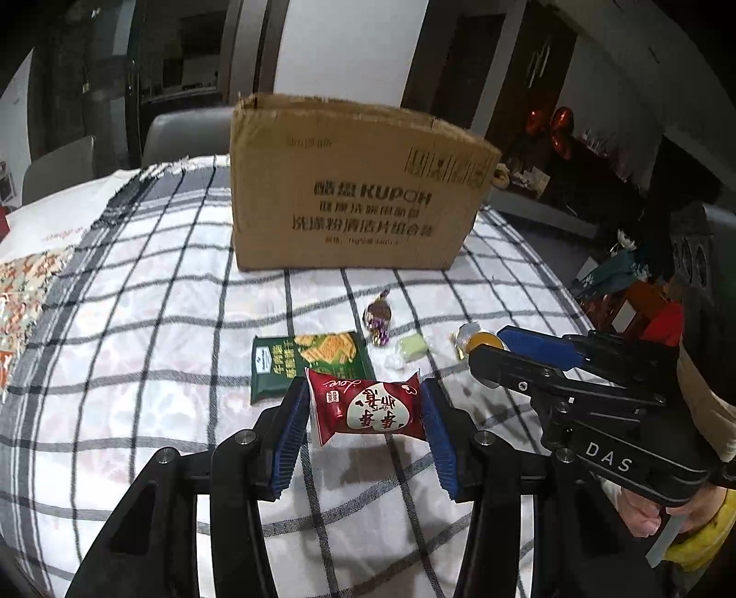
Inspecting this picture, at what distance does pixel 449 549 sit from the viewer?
0.124m

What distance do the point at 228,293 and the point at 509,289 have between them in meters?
0.316

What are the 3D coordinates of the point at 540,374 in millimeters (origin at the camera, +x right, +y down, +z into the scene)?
(81, 28, 110)

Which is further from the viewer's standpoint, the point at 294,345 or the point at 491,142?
the point at 491,142

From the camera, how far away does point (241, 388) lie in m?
0.177

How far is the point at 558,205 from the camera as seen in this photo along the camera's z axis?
224.0cm

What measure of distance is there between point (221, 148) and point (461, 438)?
670 mm

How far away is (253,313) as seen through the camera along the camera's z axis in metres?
0.223

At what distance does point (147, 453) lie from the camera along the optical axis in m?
0.126

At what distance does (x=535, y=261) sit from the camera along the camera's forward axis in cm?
39.2

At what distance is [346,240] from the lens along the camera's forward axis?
253 mm

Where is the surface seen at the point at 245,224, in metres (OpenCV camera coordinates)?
(-0.099, -0.074, 0.213)

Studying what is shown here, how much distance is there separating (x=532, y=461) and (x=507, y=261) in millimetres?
362

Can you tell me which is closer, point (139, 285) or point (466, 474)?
point (466, 474)

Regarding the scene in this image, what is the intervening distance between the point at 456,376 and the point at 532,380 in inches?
4.35

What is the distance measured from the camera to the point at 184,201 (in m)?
0.330

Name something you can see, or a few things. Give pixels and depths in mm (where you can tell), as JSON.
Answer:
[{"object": "purple-gold candy", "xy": [378, 320], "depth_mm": 225}, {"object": "red snack packet", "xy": [366, 410], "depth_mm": 107}, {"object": "pale green candy", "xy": [411, 346], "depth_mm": 220}, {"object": "green cracker pack", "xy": [313, 364]}]

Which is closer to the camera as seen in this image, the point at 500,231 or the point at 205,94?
the point at 500,231
